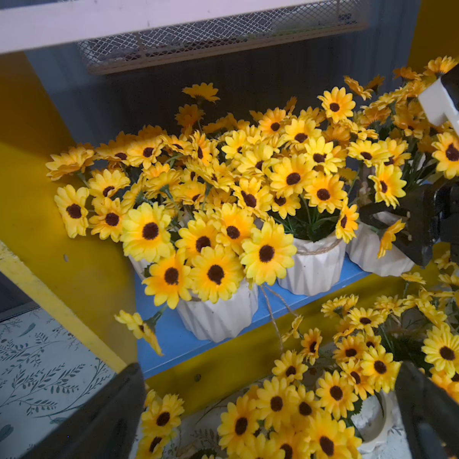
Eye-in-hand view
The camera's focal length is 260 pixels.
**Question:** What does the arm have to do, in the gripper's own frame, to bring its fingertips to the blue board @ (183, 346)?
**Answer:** left: 0.090 metres, down: 0.139 metres and forward: 0.128 metres

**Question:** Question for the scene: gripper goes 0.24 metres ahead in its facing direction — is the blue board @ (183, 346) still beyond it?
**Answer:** no

